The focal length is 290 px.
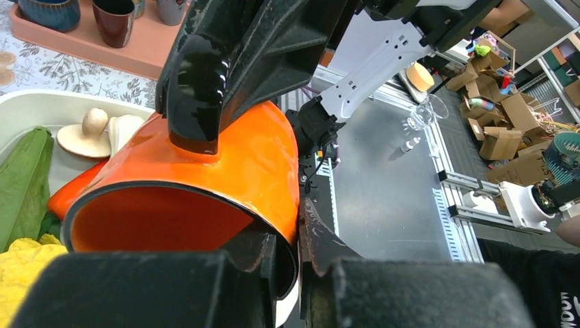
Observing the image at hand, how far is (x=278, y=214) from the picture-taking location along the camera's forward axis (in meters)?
0.102

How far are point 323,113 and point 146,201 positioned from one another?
455 millimetres

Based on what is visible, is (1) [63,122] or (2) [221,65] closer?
(2) [221,65]

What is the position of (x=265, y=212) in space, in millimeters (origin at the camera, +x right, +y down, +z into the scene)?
(-9, 15, 97)

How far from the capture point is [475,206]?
819 millimetres

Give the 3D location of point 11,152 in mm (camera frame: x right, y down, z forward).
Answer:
(-379, -21, 395)

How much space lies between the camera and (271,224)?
97mm

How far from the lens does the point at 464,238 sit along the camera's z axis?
790 mm

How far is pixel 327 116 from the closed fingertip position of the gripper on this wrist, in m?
0.418

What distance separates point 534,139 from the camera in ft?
8.703

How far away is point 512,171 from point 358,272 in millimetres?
2962

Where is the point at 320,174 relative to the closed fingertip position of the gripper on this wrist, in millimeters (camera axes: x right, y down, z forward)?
(68, -2, 521)

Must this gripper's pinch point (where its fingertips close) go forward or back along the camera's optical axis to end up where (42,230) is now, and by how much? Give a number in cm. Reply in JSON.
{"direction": "forward", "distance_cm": 23.2}

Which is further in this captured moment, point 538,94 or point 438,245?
point 538,94

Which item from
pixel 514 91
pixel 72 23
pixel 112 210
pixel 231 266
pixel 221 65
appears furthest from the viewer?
pixel 514 91

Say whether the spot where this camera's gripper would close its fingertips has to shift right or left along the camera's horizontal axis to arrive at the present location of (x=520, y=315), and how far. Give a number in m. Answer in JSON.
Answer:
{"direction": "right", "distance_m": 0.027}

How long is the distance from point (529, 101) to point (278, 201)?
145.65 inches

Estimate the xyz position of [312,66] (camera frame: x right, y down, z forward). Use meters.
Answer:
(0.011, -0.053, 0.156)

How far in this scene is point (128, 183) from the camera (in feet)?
0.284

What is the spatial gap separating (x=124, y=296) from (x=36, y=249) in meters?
0.412

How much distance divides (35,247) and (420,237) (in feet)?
2.393

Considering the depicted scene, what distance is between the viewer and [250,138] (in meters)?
0.113

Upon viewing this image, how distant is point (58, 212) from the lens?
392 millimetres

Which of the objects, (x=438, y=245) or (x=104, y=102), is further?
(x=438, y=245)

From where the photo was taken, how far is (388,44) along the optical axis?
47.2cm

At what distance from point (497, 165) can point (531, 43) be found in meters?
1.496

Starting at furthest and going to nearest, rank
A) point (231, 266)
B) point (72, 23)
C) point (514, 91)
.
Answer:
point (514, 91)
point (72, 23)
point (231, 266)
